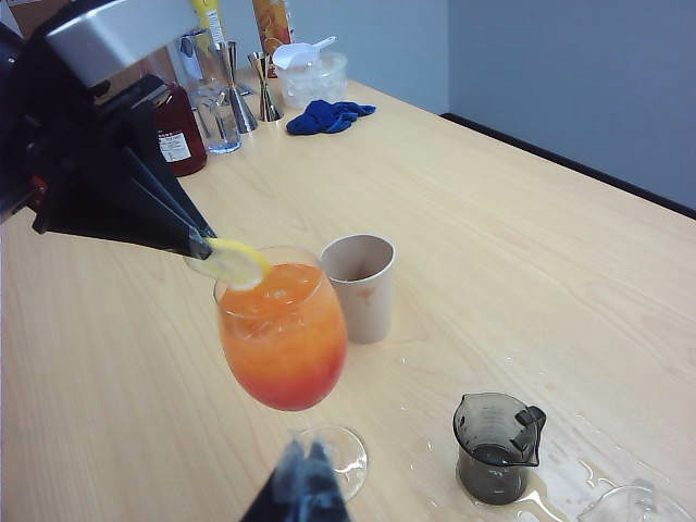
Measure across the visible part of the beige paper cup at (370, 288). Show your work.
Real size ≈ 10.4 cm
Edges: (350, 235), (386, 330)
Size in the image = √((386 − 350)² + (330 − 235)²) = 102 px
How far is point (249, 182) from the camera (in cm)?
83.0
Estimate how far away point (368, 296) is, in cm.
46.0
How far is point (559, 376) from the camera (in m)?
0.449
